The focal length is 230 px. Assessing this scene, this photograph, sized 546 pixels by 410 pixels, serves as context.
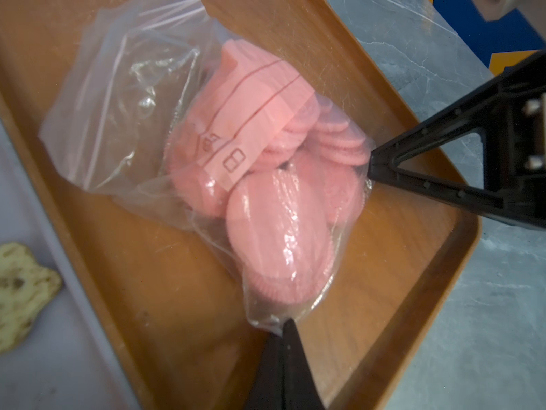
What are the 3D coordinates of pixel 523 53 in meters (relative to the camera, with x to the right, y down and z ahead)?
(0.374, -0.211, 0.320)

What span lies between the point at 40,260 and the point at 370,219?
0.15 metres

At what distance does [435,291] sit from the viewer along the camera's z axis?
5.00 inches

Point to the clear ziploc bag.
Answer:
(123, 106)

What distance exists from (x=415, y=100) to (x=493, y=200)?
158 millimetres

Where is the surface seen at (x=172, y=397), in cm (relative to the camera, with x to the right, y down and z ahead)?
(-3.5, 6.3, 8.4)

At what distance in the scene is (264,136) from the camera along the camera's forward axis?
86 millimetres

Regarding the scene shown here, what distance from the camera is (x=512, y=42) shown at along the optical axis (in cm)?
32.3

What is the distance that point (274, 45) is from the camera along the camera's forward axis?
16.8cm

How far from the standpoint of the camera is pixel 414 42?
260 mm

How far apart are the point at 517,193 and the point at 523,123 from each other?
1.08 inches

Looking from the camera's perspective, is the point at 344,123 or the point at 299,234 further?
the point at 344,123

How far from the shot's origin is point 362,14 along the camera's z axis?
241 millimetres

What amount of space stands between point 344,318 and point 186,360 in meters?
0.07

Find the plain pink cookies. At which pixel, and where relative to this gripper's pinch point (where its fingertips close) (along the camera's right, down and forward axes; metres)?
[283, 231], offset (-0.001, -0.040, -0.010)

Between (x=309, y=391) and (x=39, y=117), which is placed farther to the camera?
(x=39, y=117)

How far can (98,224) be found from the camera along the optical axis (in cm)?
9.4

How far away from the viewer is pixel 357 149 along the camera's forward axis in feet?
0.39

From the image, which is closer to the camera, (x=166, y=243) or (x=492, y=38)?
(x=166, y=243)
